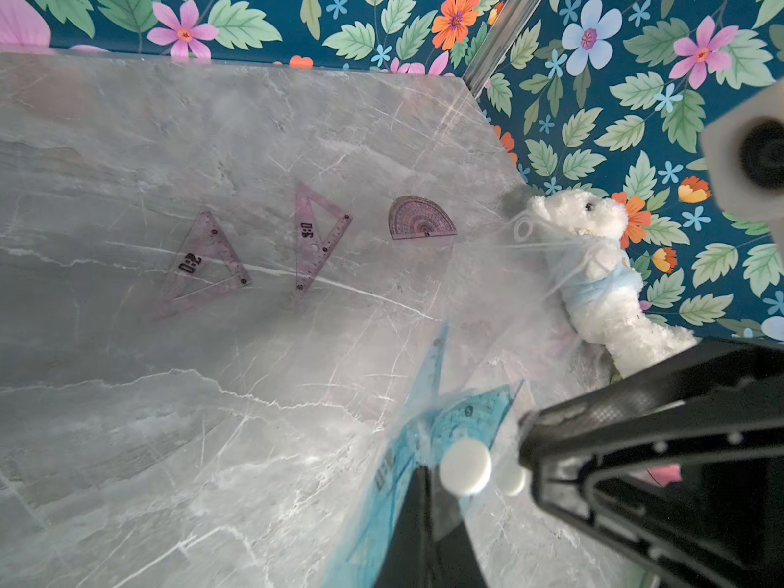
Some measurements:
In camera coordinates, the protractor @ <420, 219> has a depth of 421 mm.
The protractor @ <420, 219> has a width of 56 mm.
